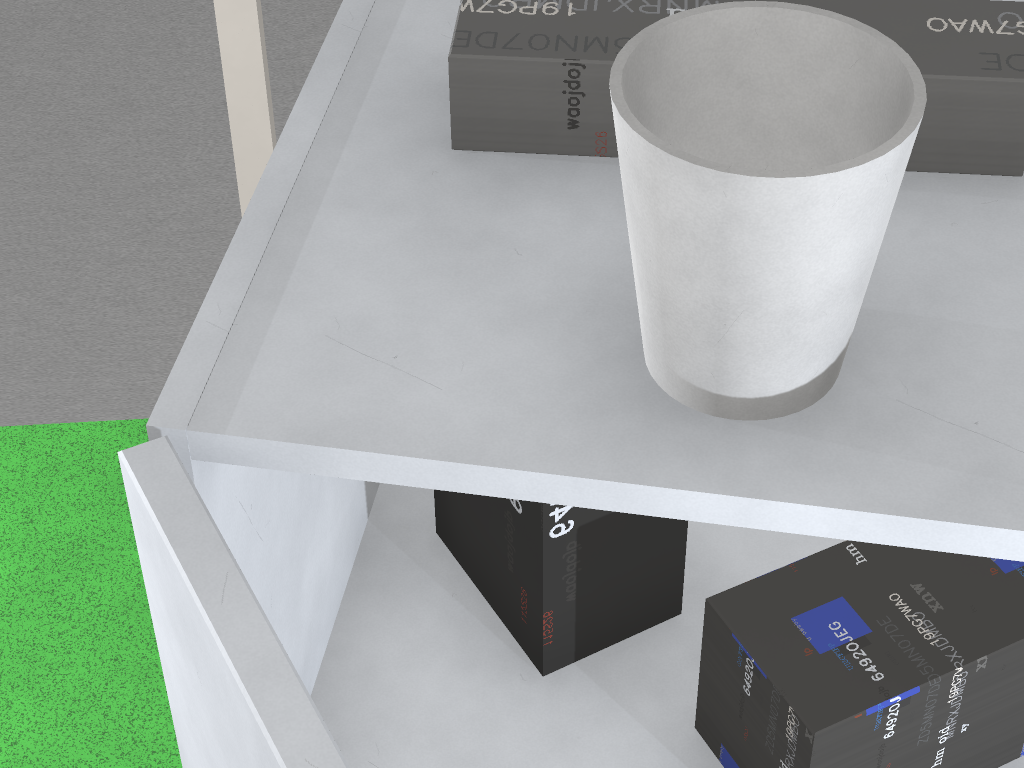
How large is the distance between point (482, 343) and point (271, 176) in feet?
0.342

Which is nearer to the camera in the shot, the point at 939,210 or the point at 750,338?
the point at 750,338

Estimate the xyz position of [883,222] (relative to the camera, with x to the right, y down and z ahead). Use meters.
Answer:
(0.094, -0.041, 0.490)

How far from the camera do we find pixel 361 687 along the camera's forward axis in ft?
2.336

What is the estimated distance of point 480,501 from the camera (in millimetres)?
708

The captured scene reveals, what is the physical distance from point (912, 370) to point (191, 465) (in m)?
0.201

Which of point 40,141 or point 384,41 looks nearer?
point 384,41

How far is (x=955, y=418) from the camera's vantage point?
52.5 cm

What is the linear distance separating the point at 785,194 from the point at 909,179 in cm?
15.7

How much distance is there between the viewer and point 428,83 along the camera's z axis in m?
0.648

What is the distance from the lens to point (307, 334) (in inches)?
21.80

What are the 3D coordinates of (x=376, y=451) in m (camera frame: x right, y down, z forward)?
(-0.036, 0.018, 0.518)

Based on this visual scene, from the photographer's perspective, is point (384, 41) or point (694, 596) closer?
point (384, 41)

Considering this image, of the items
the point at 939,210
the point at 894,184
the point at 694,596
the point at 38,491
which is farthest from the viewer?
the point at 38,491

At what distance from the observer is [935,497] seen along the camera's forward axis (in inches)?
19.82

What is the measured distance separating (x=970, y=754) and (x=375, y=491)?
0.842 feet

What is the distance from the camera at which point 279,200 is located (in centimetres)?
60.0

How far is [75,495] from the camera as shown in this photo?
3.556 ft

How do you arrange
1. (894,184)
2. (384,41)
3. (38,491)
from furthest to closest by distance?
(38,491), (384,41), (894,184)

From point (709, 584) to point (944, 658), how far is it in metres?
0.136

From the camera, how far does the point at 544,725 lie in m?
0.698

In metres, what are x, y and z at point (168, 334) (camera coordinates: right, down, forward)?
(-0.451, -0.065, 2.552)

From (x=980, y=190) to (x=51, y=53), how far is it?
2644mm
